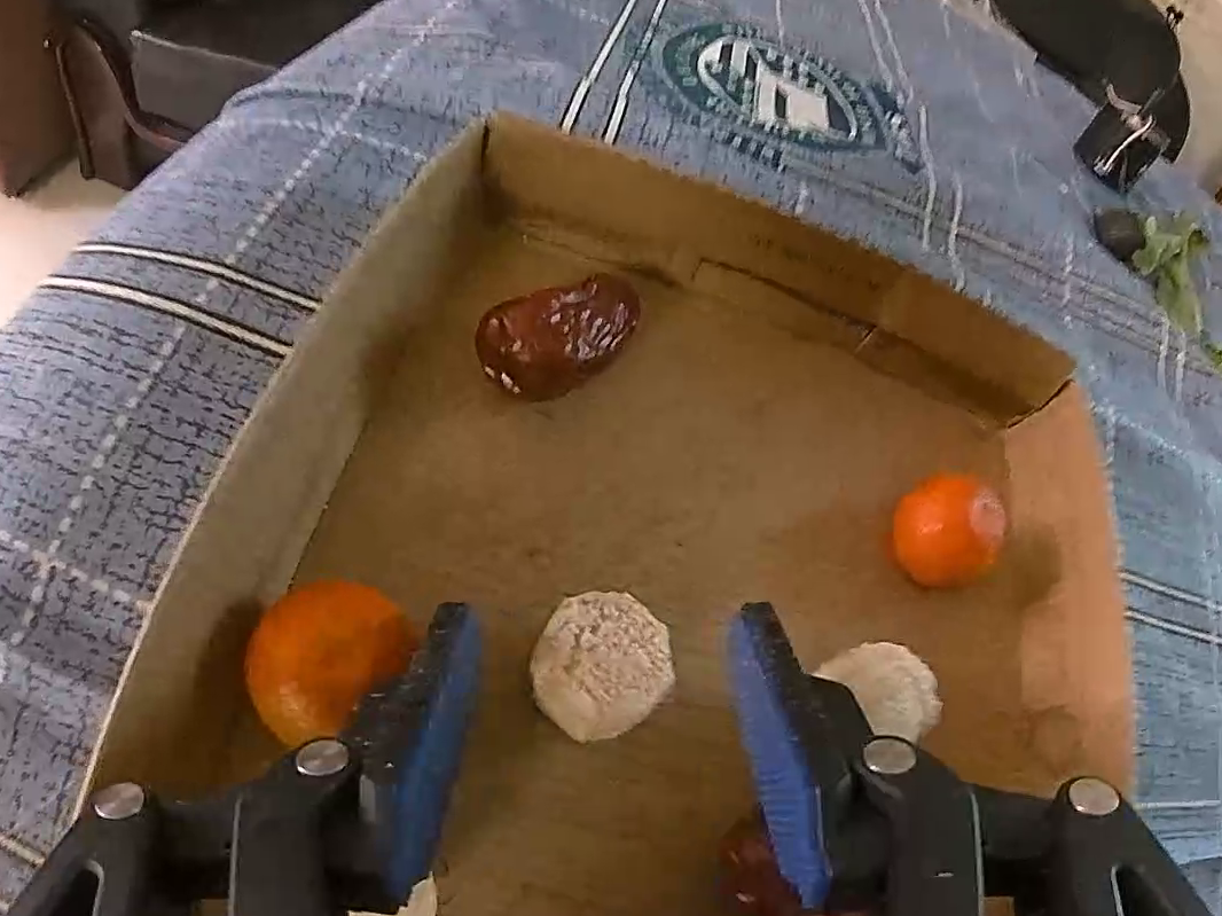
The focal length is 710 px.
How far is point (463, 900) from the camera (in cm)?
11.1
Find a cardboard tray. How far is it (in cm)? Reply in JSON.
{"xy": [797, 376], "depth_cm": 20.4}
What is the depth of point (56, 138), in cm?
100.1
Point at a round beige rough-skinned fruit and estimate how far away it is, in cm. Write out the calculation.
Pixel: (600, 666)
Edge pixels: (551, 719), (647, 610)
Size in the image = √((647 − 551)² + (719 − 610)²) = 145 px
True size ≈ 2.8 cm
Distance = focal length × true size ÷ size in the image = 710 × 2.8 ÷ 145 = 13.7 cm
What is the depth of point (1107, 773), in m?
0.129
